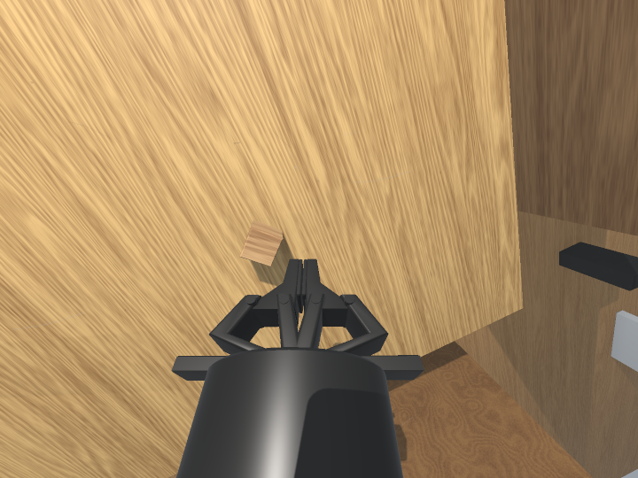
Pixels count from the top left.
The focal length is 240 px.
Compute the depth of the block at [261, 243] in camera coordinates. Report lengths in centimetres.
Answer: The block at [261, 243] sits about 19.5 cm away.
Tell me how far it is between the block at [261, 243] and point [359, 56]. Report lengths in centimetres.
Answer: Somewhere around 17.0 cm.
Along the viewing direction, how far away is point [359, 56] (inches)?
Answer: 7.5 in or so.
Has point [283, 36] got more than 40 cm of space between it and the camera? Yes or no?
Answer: No.
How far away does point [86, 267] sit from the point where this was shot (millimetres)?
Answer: The depth is 201 mm.
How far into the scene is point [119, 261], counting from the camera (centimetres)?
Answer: It's about 20.4 cm away.
